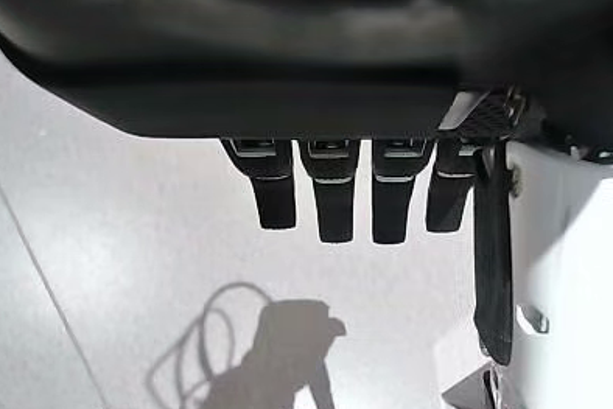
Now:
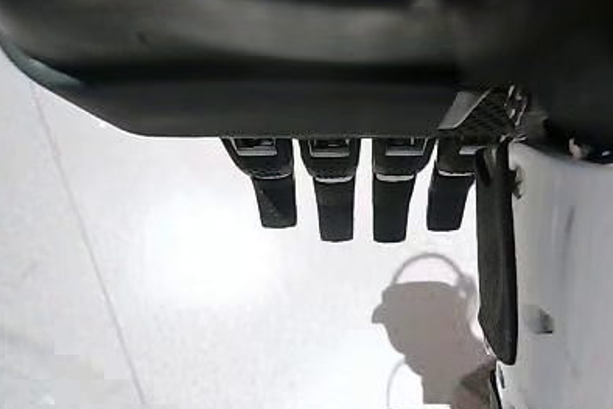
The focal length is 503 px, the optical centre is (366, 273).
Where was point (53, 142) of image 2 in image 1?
out of view
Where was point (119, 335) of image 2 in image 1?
[91, 373]
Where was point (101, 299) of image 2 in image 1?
[66, 334]
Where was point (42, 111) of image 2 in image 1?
out of view
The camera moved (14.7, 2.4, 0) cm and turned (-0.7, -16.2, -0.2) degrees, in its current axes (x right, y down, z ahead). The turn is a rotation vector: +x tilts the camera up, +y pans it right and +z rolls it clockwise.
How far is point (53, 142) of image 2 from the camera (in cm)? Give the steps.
In image 1: out of view, so can't triangulate
Depth ≈ 61.0 cm
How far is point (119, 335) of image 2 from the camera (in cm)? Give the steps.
In image 1: (91, 373)
Lens distortion: small
Corrected for the turn = (91, 373) rotated by (0.7, 16.2, 0.2) degrees = (255, 356)
Disparity in x = 255 - 119 = 136 px
Pixels from centre = 255 - 366 = -111 px
Depth = (focal length × move right - pixels from centre × move ahead) / disparity = (503 × 14.7 - (-111) × 0) / 136 = (7394.1 - 0) / 136 = 7394.1 / 136 = 54.4 cm
